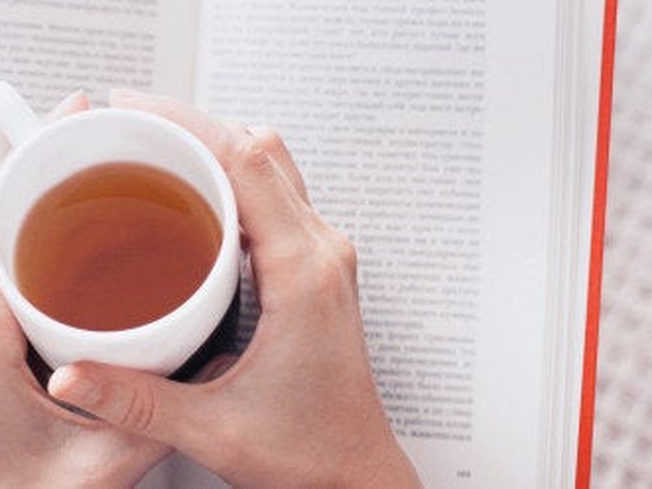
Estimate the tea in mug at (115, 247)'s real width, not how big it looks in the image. About 0.073 metres, judging by the image.
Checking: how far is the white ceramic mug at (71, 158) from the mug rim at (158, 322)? Close to 0.076 metres.
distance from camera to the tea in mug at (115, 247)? The camera is 0.657 metres from the tea in mug at (115, 247).
